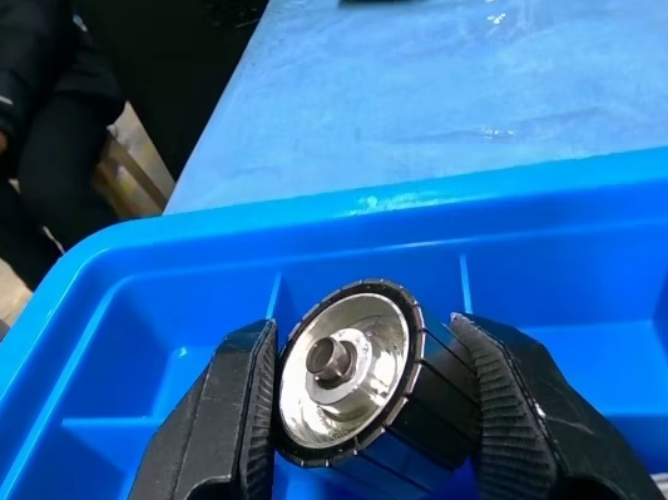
**The metal roller at (376, 402): how wide? In mm, please. Just the number.**
38

**Tell me: the metal roller at (376, 402) or the blue tray, which is nearer the camera?**
metal roller

**Q: distance between the blue tray at (587, 253) and the metal roller at (376, 402)? In mm, please. Just the number.**
85

